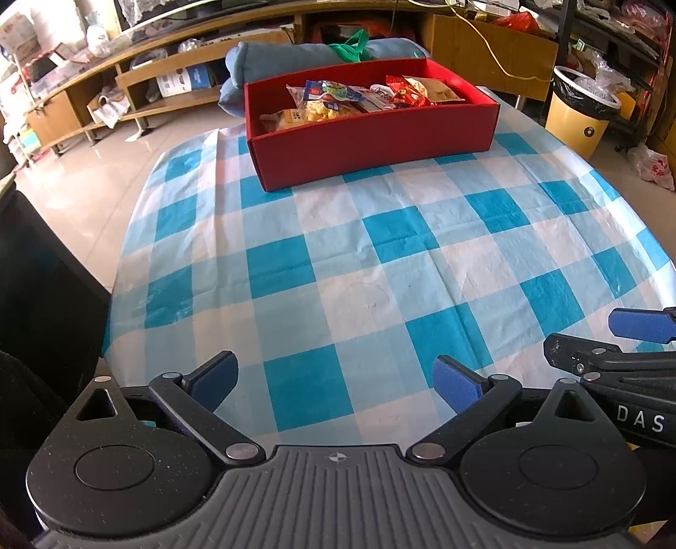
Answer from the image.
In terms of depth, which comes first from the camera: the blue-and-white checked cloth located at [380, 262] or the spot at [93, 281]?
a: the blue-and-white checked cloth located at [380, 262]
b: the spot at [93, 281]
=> a: the blue-and-white checked cloth located at [380, 262]
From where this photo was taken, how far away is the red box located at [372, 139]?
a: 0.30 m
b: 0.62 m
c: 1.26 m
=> a: 0.30 m
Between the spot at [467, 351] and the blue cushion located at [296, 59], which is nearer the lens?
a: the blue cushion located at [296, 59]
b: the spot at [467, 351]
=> b: the spot at [467, 351]
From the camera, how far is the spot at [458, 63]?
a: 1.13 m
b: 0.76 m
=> b: 0.76 m
